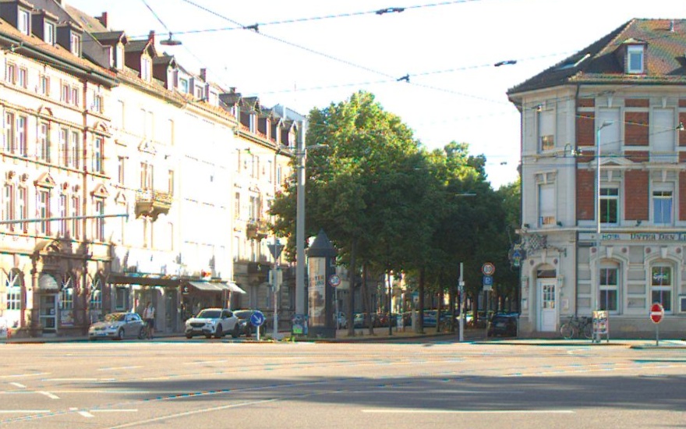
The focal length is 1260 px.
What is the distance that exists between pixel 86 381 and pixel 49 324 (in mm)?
48279

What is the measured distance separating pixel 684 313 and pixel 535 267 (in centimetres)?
711

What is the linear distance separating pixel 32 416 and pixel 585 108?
1832 inches

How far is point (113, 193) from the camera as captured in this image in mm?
76650

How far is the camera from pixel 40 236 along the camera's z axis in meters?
67.6

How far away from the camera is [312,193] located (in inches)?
2743

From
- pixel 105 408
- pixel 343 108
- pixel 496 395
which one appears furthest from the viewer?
pixel 343 108

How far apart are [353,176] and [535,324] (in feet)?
46.1

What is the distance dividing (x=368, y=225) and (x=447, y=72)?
46.9 metres

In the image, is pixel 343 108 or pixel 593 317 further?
pixel 343 108

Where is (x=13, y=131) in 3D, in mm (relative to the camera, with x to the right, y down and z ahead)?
(-17183, -4128, 65557)

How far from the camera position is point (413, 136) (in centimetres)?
7085

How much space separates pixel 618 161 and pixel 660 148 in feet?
7.30

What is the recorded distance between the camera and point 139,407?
16.6m

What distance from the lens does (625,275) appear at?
58.2 meters

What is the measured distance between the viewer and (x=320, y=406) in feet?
55.7

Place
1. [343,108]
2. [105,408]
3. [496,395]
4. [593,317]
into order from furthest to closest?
[343,108] > [593,317] > [496,395] > [105,408]

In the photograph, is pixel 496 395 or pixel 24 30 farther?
pixel 24 30

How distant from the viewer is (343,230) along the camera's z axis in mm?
70643

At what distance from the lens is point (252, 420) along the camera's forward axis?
1515 cm

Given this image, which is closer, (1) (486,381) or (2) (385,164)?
(1) (486,381)

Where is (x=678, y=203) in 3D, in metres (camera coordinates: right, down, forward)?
(15.42, -0.47, 58.50)

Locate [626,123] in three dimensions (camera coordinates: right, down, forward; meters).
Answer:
(13.04, -3.97, 58.65)
